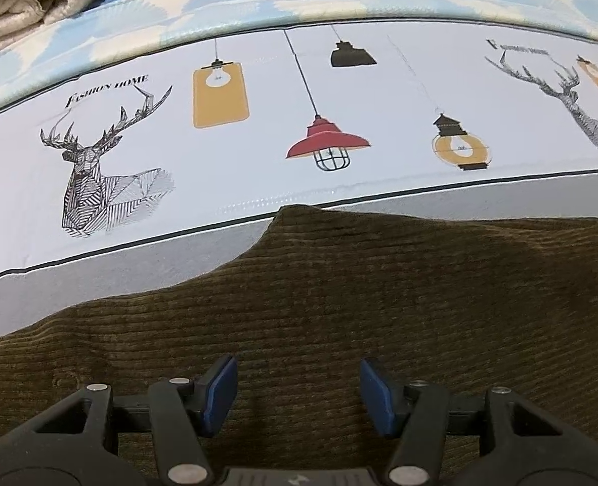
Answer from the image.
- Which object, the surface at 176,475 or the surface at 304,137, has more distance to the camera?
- The surface at 304,137 is the farther one.
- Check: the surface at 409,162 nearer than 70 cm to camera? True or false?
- True.
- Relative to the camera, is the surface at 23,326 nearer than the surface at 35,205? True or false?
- True.
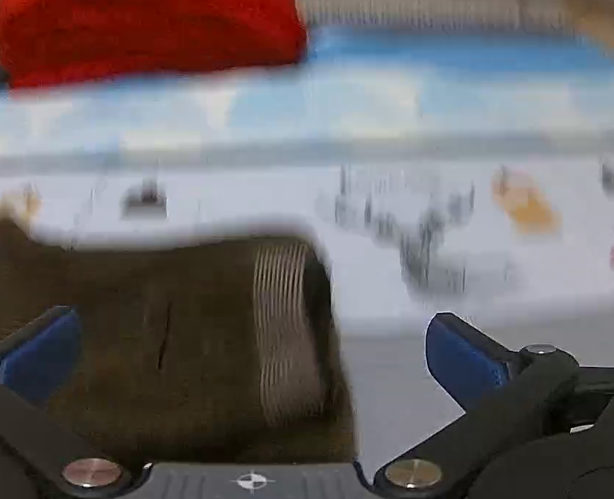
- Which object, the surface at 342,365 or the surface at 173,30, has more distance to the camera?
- The surface at 173,30 is the farther one.
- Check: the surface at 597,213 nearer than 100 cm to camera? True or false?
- True.
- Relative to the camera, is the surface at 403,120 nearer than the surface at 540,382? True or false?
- False.
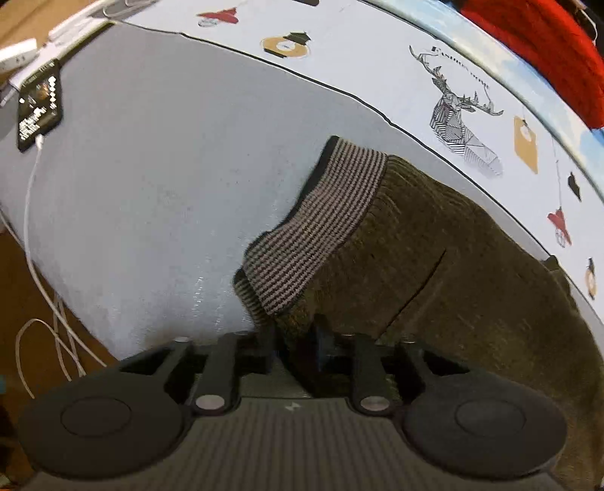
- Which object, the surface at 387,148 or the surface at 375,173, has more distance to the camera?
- The surface at 387,148 is the farther one.
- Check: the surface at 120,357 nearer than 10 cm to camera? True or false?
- False.
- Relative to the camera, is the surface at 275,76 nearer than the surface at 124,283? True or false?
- False.
